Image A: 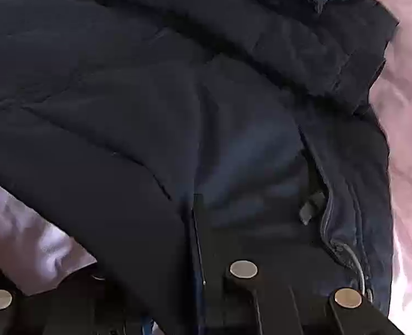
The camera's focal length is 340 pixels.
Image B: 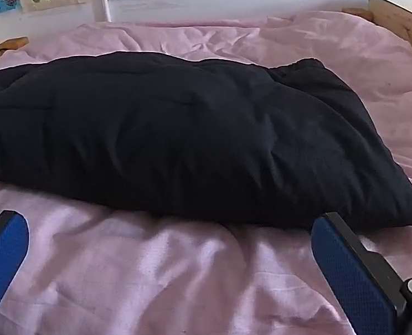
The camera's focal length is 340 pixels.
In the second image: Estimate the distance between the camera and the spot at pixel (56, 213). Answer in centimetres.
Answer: 26 cm
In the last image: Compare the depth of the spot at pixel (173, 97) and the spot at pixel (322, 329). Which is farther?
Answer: the spot at pixel (173, 97)
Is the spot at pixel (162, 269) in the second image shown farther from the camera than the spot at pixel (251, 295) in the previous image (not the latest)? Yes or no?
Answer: yes
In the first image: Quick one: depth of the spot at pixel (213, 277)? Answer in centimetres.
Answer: 7 cm
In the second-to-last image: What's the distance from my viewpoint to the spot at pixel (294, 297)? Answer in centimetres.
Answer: 7 cm
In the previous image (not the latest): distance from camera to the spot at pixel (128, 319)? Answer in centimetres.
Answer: 7 cm
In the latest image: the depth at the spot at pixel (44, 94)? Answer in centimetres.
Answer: 25 cm
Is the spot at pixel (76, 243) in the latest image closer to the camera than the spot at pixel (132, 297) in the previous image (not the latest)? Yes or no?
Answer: no
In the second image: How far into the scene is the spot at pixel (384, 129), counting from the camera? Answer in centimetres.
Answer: 41 cm
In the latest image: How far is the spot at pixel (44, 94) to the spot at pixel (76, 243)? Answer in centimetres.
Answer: 12 cm
